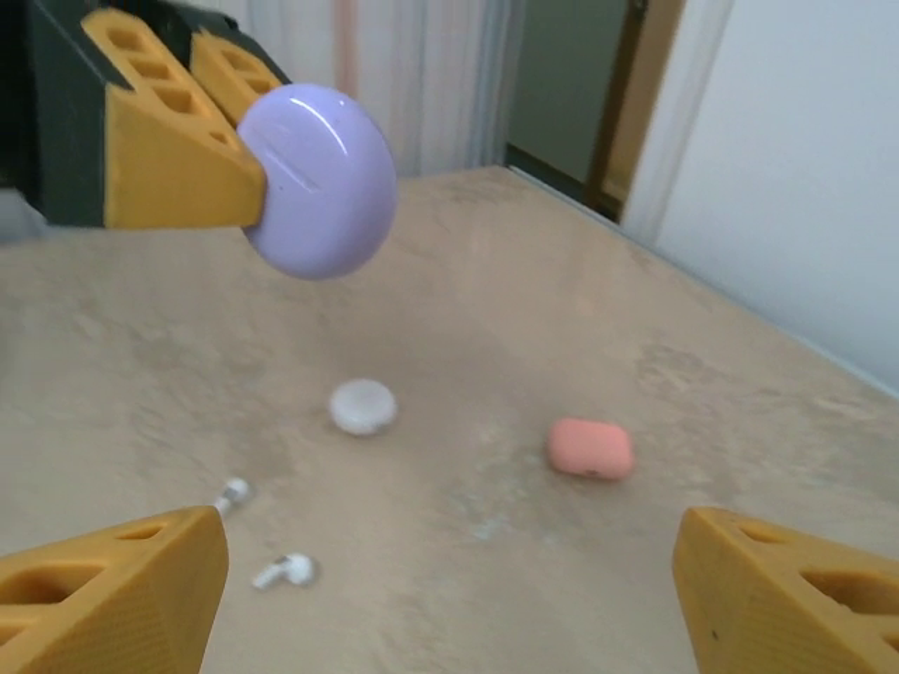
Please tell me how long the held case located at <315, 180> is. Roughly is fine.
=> 2in
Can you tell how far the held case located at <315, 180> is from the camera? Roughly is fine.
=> 5in
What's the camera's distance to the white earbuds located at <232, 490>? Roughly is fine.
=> 14in
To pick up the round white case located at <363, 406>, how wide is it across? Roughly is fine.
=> 2in
